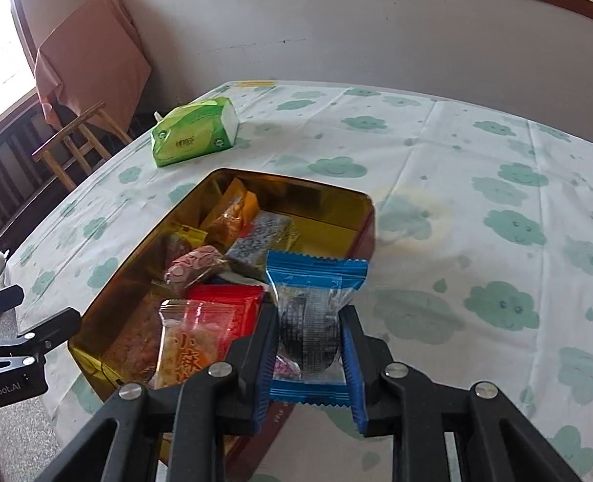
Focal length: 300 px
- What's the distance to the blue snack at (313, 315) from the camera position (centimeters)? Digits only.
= 11.2
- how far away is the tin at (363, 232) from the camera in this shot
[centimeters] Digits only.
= 21.3
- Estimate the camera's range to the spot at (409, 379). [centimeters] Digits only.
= 6.8
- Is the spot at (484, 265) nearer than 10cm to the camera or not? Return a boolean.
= false
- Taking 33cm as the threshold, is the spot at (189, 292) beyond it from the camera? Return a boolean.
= false
